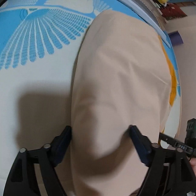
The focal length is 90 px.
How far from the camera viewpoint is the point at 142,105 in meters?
0.124

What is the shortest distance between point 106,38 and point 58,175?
0.723ft

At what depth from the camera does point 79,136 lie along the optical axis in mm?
93

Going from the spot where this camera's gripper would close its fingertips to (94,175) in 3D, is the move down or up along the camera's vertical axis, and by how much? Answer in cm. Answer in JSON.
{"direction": "down", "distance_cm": 4.9}

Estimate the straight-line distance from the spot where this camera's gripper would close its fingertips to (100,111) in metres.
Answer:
0.044

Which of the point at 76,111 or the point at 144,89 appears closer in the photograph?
the point at 76,111

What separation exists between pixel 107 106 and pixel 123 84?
3.6 centimetres

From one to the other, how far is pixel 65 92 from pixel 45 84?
28 millimetres

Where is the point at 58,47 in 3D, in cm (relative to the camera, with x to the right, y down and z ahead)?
(-5.6, -7.1, 10.8)

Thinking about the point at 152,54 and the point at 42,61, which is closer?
the point at 42,61

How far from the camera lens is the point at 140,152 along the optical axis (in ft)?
0.228

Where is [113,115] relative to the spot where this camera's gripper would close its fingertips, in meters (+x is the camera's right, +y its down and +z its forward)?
(0.012, -0.022, -0.029)

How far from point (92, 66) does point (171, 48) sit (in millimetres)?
1060

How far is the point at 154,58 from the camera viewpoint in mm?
146

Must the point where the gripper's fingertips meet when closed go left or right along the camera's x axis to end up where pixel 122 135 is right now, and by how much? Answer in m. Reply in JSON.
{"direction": "right", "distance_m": 0.024}

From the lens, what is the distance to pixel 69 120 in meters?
0.114

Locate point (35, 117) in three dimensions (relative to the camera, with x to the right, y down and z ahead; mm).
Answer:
(-74, 22, 90)

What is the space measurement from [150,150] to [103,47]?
0.424 feet

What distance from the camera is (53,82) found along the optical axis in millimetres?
105

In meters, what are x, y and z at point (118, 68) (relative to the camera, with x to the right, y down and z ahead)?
(0.026, -0.038, 0.112)

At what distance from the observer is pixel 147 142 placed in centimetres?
7.3

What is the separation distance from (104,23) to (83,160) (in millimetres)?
208

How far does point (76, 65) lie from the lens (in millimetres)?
123

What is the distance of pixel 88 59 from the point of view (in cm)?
11.2

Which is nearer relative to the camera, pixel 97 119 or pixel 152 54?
pixel 97 119
